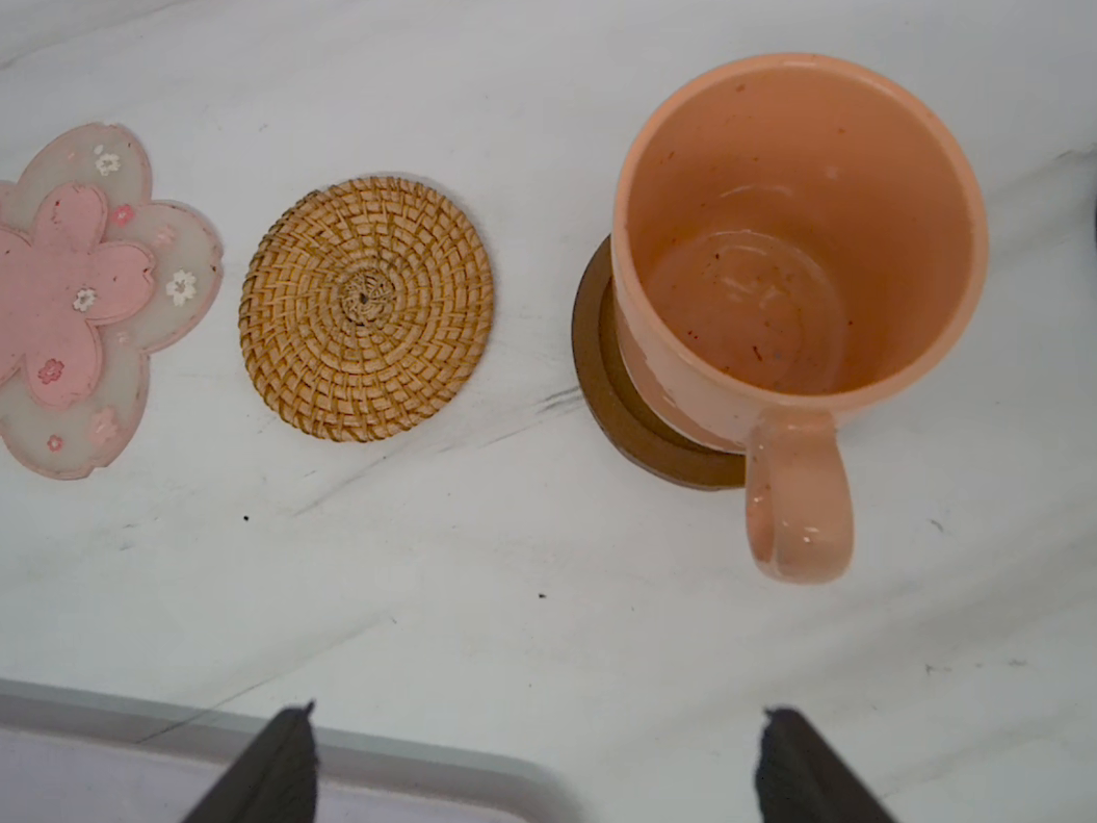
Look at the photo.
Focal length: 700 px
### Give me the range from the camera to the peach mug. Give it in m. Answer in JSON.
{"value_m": 0.230}

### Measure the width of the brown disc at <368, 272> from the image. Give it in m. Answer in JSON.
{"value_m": 0.106}

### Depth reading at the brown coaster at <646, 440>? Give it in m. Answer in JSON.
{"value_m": 0.253}

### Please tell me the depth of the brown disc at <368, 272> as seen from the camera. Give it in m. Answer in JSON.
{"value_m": 0.290}

